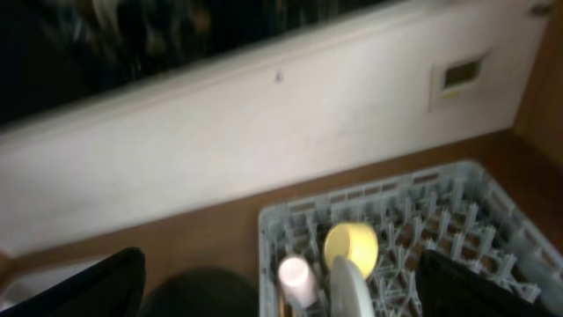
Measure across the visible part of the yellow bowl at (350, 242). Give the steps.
Actual size ≈ 10.5 cm
Edge pixels: (326, 241), (378, 254)
Apparent size = sqrt((378 - 326)^2 + (254 - 241)^2) = 54 px
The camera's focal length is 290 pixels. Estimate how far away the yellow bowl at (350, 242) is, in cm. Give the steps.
Distance from the camera = focal length * actual size / apparent size = 290 * 10.5 / 54 = 56.4 cm
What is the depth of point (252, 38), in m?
0.633
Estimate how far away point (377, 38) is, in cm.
60.8
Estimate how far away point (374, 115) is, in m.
0.728
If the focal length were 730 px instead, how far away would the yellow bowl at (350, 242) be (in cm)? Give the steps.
Distance from the camera = focal length * actual size / apparent size = 730 * 10.5 / 54 = 141.9 cm
